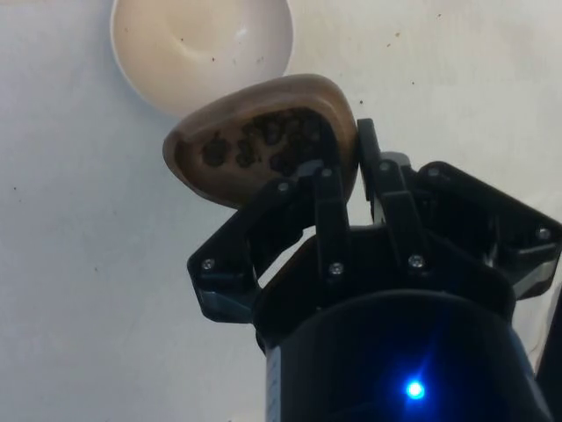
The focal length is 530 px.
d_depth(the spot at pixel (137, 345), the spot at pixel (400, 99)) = 12.9 cm
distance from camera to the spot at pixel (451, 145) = 49.8 cm
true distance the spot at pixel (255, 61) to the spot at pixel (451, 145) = 20.6 cm
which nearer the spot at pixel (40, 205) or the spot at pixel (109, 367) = the spot at pixel (40, 205)
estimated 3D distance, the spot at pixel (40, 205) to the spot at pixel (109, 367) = 22.5 cm
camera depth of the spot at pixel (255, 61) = 40.6 cm
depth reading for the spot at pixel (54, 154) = 44.3 cm
